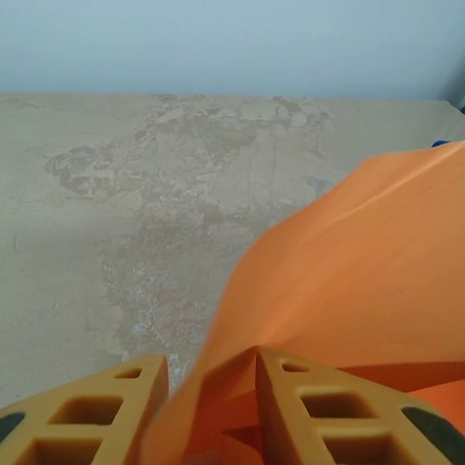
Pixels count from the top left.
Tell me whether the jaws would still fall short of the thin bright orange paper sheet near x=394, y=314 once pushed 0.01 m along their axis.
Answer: Yes
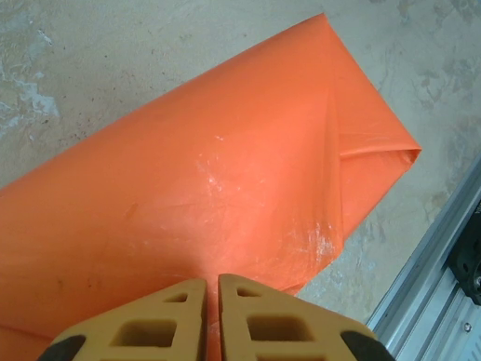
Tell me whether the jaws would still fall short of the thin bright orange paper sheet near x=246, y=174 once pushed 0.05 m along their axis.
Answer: No
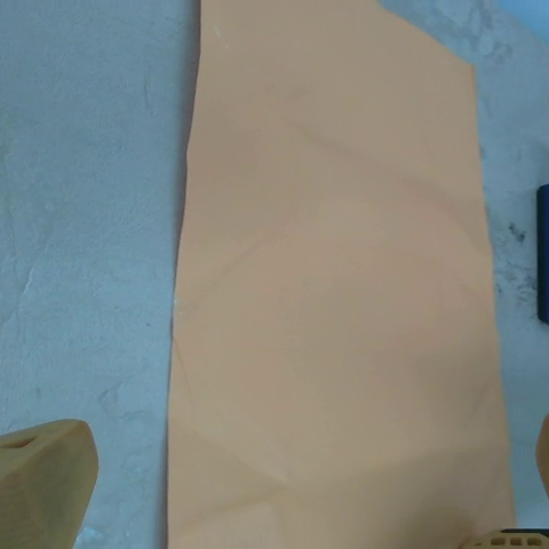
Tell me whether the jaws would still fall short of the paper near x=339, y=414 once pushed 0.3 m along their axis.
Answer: No
